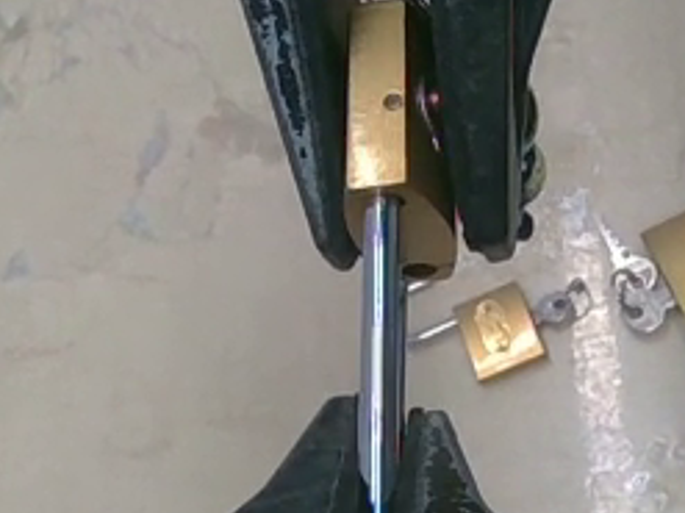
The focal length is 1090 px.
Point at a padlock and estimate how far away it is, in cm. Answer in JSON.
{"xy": [497, 323], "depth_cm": 46.7}
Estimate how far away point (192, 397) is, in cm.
50.9
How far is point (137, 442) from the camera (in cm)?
50.8
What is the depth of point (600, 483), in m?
0.441
